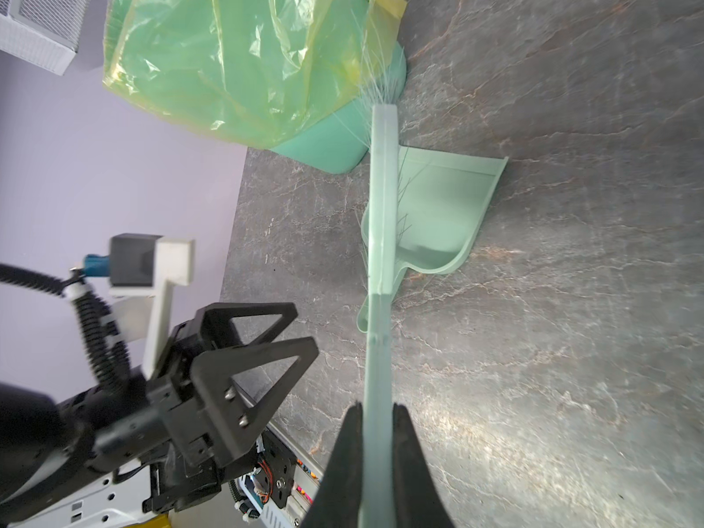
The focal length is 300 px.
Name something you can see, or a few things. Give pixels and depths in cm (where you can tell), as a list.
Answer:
- green brush (382, 206)
- pale green dustpan (450, 206): 31.0 cm

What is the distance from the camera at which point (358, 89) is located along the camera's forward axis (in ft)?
1.03

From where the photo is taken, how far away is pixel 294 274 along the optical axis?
49.7cm

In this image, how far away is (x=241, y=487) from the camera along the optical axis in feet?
1.77

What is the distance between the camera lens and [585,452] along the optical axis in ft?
0.70

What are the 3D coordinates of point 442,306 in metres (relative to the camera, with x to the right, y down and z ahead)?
(0.096, 0.042, 0.306)

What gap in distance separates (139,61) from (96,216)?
0.49m

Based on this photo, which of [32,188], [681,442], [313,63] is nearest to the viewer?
[681,442]

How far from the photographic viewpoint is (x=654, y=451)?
187 mm

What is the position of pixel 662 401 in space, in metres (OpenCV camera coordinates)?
(0.209, 0.087, 0.186)

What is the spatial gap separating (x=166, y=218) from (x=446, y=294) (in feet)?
2.03

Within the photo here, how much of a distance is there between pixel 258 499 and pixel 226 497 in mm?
105

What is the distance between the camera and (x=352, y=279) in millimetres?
402

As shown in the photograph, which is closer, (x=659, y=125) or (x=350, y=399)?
(x=659, y=125)

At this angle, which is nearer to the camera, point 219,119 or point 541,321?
point 541,321

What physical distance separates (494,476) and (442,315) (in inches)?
5.37

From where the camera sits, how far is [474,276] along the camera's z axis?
0.933 ft

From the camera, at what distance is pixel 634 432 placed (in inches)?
7.66
